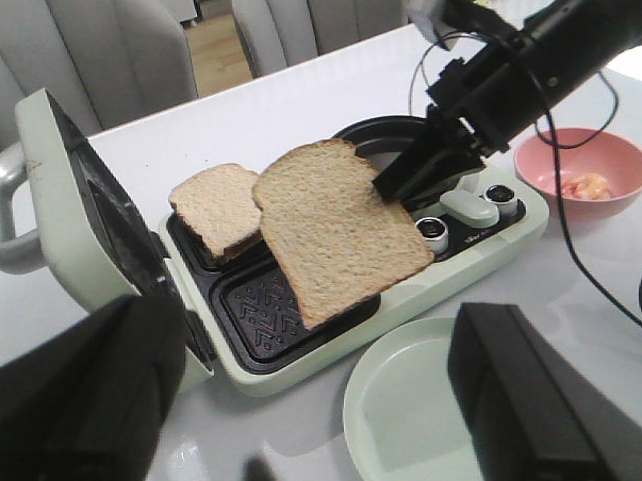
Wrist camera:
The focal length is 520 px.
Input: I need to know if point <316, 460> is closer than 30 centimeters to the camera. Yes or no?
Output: no
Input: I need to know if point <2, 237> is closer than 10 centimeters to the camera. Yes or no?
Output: no
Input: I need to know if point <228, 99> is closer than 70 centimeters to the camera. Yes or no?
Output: no
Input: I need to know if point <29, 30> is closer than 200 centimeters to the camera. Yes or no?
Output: yes
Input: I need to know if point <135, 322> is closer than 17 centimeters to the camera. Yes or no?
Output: yes
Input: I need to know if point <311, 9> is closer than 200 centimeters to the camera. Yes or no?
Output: yes
